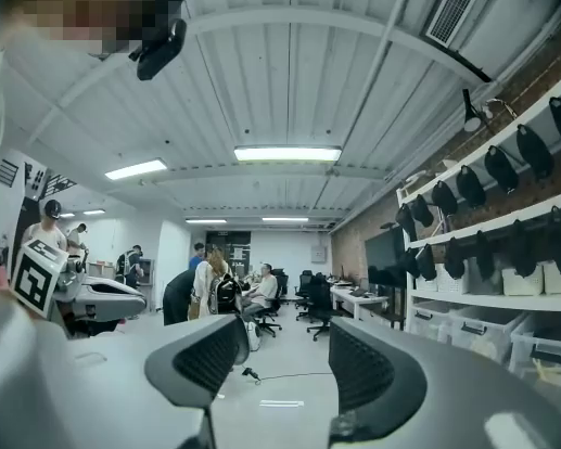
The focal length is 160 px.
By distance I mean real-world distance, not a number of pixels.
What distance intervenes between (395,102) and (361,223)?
2.55 m

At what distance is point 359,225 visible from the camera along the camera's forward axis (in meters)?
3.47

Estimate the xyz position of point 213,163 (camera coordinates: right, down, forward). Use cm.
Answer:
(-107.2, -98.8, 244.3)

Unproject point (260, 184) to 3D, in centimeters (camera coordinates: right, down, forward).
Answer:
(-38.9, -79.2, 320.5)

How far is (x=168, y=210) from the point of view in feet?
12.53

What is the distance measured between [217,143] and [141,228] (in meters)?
3.27

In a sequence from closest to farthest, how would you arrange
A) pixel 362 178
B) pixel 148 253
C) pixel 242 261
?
1. pixel 362 178
2. pixel 148 253
3. pixel 242 261

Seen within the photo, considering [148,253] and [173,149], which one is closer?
[173,149]

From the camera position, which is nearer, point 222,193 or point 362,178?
point 362,178

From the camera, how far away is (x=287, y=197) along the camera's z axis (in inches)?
147.76

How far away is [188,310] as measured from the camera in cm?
191.2

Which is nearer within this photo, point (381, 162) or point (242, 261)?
point (381, 162)

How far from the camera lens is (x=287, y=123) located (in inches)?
68.23

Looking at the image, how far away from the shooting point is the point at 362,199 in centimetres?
332.7

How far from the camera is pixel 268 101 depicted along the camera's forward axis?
146.1 cm

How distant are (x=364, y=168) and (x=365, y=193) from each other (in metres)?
0.91

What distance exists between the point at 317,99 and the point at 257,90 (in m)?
0.59

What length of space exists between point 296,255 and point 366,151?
11.400 feet

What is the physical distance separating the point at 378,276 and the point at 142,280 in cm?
486.1

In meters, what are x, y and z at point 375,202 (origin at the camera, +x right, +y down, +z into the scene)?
(1.797, -0.441, 2.805)

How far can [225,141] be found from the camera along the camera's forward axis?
2012 mm

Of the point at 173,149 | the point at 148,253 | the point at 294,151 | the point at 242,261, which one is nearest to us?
the point at 294,151

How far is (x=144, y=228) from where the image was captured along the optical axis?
3.48 m
